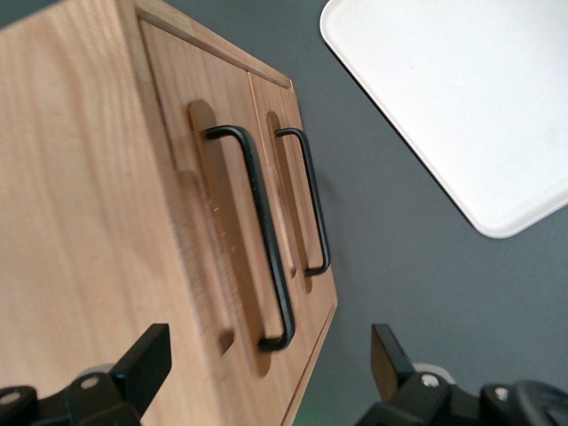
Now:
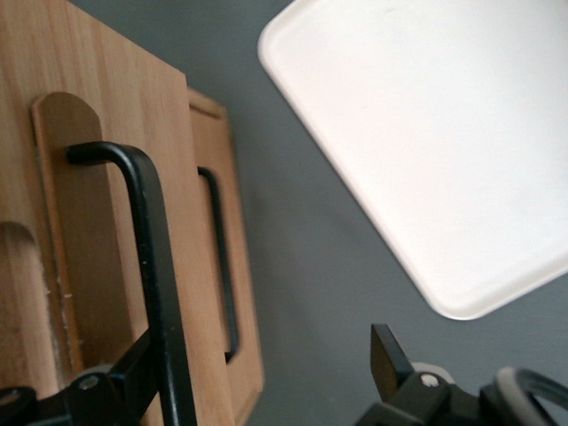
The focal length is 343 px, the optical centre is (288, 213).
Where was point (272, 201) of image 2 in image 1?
[336, 153]
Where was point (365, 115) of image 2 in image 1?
[412, 74]
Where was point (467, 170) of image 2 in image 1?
[502, 113]
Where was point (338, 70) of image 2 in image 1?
[387, 38]
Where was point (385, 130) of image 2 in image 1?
[430, 85]
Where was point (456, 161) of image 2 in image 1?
[492, 105]
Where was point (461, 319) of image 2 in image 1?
[500, 237]
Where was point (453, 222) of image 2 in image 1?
[491, 157]
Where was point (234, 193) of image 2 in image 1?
hidden
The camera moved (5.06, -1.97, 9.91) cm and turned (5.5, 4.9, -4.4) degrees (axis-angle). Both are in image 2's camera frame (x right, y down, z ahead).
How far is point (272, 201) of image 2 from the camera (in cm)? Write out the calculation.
In image 1: (336, 153)
Lens distortion: small
Without the rotation = (336, 153) rotated by (-5.5, -4.9, 4.4) degrees = (309, 189)
Parallax in x = 309 - 272 = 37 px
Pixels from centre = 309 - 288 = 21 px
Depth = (focal length · move right - pixels from centre · move ahead) / parallax = (343 · 5.06 - 21 · 9.91) / 37 = (1735.58 - 208.11) / 37 = 1527.47 / 37 = 41.3 cm
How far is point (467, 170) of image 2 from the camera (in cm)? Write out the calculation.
In image 1: (502, 113)
Lens distortion: small
Without the rotation = (502, 113) rotated by (-5.5, -4.9, 4.4) degrees = (465, 166)
Parallax in y = 166 - 170 = -4 px, too small to triangulate
Estimated depth ≈ 35.1 cm
